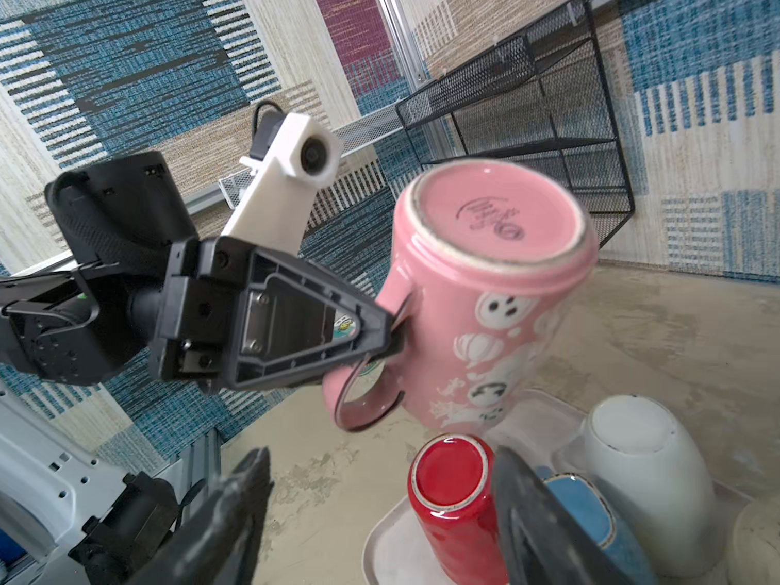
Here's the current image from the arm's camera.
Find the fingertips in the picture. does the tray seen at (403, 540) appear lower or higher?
In the picture, the tray seen at (403, 540) appears lower than the fingertips.
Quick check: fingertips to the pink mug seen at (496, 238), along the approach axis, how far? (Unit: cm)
6.9 centimeters in the pointing direction.
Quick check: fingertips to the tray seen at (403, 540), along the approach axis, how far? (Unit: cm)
14.3 centimeters in the pointing direction.
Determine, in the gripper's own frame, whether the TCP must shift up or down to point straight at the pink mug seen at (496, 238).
Move the gripper up.
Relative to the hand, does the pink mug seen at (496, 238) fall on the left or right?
I'd say right.
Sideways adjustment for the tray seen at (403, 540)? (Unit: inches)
I'd say 0.8 inches right.
